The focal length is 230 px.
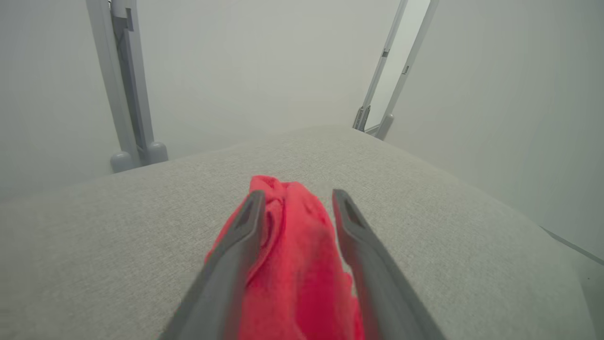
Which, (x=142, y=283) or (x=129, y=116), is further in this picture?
(x=129, y=116)

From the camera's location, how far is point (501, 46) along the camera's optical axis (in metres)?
0.75

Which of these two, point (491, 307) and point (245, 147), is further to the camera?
point (245, 147)

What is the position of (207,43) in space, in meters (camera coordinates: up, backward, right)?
(0.263, -0.499, -0.204)

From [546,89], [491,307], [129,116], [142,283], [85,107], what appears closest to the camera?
[142,283]

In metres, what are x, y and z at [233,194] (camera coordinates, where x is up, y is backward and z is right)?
(-0.032, -0.245, -0.071)

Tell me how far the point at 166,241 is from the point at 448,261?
0.26 metres

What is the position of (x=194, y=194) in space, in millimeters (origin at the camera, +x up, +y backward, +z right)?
(-30, -237, -109)

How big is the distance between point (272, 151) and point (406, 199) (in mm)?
200

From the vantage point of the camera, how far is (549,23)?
648 millimetres

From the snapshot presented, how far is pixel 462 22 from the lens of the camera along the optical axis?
814 mm

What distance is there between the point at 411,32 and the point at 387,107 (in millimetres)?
328

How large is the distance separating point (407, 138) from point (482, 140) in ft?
0.90

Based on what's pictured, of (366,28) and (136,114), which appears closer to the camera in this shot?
(136,114)

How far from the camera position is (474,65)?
81.3 cm

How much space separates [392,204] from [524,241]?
0.18 metres

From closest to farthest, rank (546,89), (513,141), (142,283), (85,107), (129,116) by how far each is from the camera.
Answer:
1. (142,283)
2. (85,107)
3. (129,116)
4. (546,89)
5. (513,141)

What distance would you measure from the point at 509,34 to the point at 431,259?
0.91 meters

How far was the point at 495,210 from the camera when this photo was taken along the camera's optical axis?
332 millimetres

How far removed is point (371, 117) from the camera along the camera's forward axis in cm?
122.9

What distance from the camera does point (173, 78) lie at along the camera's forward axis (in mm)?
490

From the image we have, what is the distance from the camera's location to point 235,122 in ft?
2.17

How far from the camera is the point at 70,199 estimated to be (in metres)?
0.21
